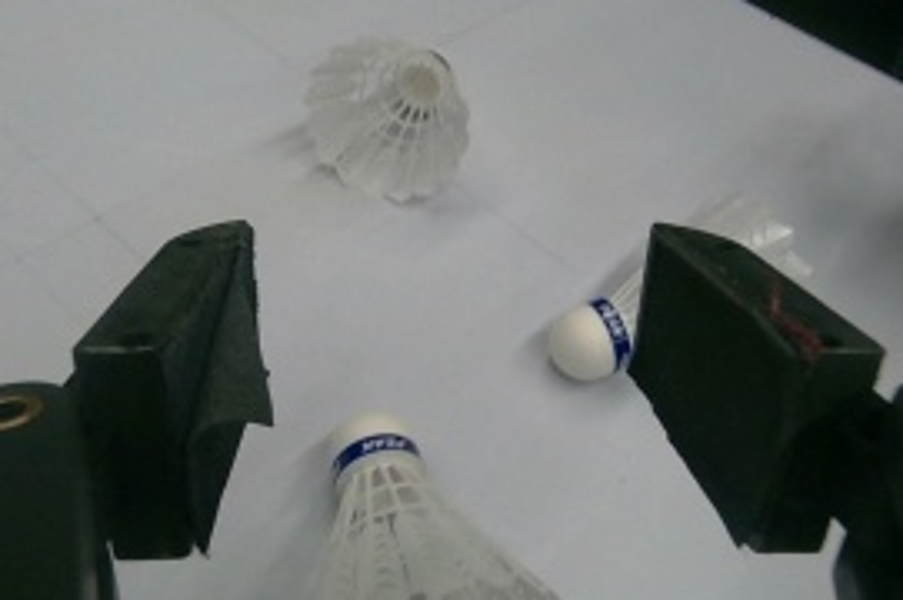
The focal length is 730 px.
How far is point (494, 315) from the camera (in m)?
0.265
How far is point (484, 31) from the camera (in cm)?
38.3
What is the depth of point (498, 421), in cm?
23.8
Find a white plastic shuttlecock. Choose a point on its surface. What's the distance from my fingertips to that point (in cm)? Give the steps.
Where the fingertips would meet: pixel (446, 292), depth ≈ 10.8 cm
White plastic shuttlecock: pixel (384, 125), depth ≈ 28.3 cm
Ahead = object depth - fingertip depth = 28.3 - 10.8 = 17.5 cm
Right of the fingertips ≈ -1.6 cm
Down from the fingertips ≈ -7.3 cm
Distance = √(ahead² + right² + down²) = √(17.5² + (-1.6)² + (-7.3)²) = 19.0 cm
